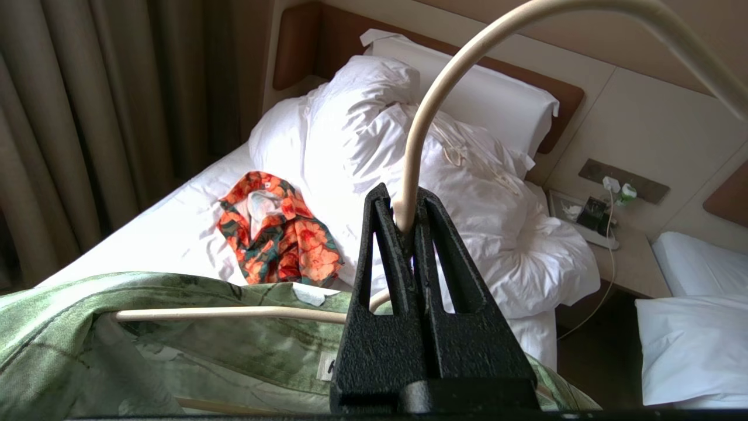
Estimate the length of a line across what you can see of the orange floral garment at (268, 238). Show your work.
Physical size ≈ 22.4 cm
Opposite edges: (237, 256), (313, 215)
Apparent size = √((313 − 237)² + (256 − 215)²) = 86 px
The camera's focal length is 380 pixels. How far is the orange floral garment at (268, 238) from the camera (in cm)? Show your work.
Depth = focal length × physical size ÷ apparent size = 380 × 22.4 ÷ 86 = 99.0 cm
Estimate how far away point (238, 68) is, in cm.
191.8
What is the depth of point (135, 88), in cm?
157.2
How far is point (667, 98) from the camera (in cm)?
142.4
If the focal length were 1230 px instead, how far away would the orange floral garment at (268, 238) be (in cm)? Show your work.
Depth = focal length × physical size ÷ apparent size = 1230 × 22.4 ÷ 86 = 320.4 cm
